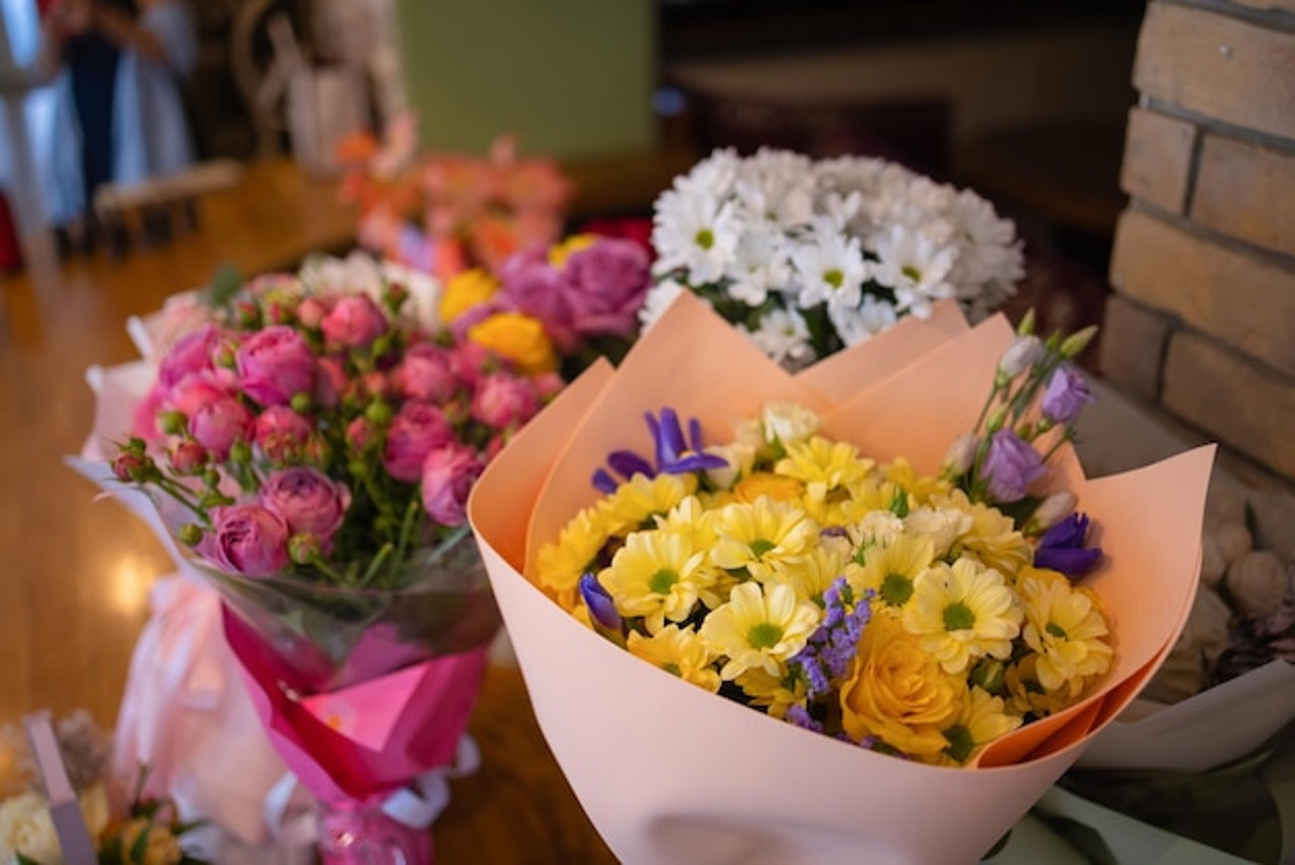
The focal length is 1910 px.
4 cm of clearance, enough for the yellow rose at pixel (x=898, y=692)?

nope

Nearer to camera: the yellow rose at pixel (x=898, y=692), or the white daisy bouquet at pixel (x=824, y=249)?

yellow rose

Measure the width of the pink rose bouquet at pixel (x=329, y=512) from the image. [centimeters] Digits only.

26.4

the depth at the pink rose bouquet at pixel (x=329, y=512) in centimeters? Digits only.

111.4

